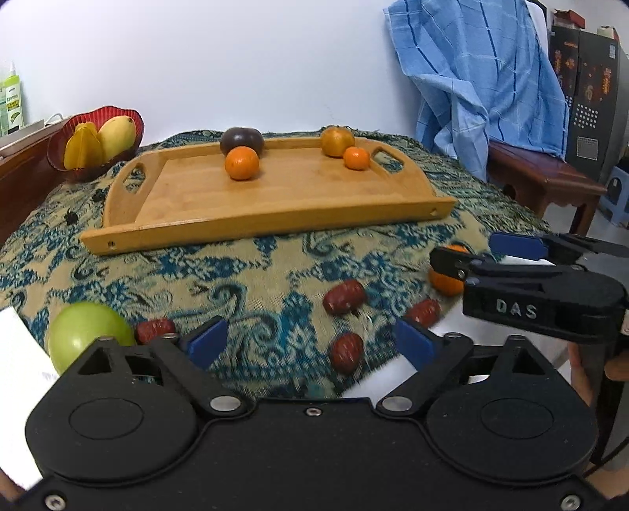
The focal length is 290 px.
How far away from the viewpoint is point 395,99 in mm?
776

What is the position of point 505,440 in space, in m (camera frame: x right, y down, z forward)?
(0.039, 0.039, 0.040)

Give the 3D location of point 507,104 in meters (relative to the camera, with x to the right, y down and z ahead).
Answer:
(0.615, -0.453, 0.694)

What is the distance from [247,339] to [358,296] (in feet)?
0.27

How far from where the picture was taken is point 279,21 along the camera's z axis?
57.8 cm

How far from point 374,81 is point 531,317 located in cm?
81.5

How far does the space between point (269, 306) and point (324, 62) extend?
71.0 centimetres

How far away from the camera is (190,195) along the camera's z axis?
310 mm

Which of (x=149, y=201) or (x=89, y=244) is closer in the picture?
(x=89, y=244)

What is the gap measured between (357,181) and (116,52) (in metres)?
0.70

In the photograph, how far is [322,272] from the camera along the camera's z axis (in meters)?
0.23

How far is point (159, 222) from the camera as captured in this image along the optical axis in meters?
0.23

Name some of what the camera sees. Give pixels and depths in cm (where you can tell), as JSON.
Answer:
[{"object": "yellowish-orange fruit", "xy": [337, 142], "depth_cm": 41.0}, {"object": "red bowl", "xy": [69, 130]}, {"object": "starfruit", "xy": [83, 146], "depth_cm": 36.4}, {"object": "smaller mandarin", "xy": [357, 158], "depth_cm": 38.1}, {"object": "mango", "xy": [117, 132], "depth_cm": 41.0}, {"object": "wooden tray", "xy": [275, 204]}]

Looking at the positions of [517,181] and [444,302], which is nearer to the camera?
[444,302]

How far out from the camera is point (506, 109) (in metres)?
0.71

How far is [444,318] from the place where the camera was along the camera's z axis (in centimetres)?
19.4

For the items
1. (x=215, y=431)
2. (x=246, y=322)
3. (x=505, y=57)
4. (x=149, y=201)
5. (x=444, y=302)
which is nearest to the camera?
(x=215, y=431)

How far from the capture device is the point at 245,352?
0.18 m
